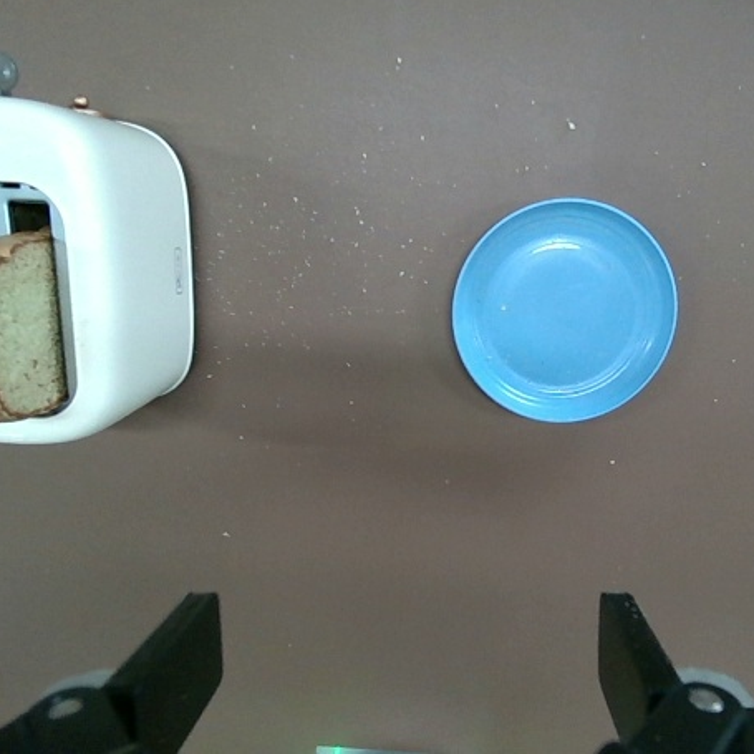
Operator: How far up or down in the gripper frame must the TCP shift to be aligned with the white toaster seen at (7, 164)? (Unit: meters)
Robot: Shift 0.162m up.
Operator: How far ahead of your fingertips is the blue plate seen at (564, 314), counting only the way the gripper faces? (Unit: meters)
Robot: 0.424m.
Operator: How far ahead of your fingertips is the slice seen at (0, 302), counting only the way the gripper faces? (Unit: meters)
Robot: 0.198m.
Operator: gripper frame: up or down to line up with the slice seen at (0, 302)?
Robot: You'd move up.
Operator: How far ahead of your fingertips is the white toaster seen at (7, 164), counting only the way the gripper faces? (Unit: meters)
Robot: 0.236m.
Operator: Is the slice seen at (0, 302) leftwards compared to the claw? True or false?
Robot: True
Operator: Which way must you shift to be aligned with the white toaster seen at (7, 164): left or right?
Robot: Left, judging by the image.
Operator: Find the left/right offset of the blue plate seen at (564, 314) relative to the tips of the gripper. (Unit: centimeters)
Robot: 11.0cm to the right, roughly.
